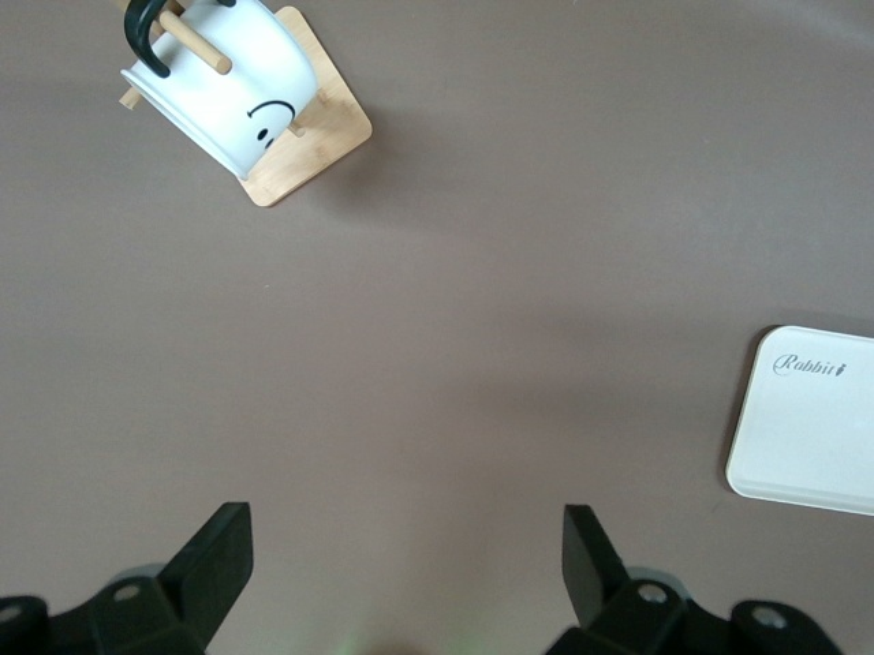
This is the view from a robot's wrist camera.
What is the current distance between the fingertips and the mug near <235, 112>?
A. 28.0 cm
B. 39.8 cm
A
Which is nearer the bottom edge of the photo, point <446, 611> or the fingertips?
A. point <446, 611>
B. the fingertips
A
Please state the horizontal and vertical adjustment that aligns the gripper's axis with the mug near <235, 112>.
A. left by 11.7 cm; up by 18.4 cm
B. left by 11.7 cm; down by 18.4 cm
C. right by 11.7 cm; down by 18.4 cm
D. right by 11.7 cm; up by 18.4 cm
A
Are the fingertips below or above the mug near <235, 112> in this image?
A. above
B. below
B
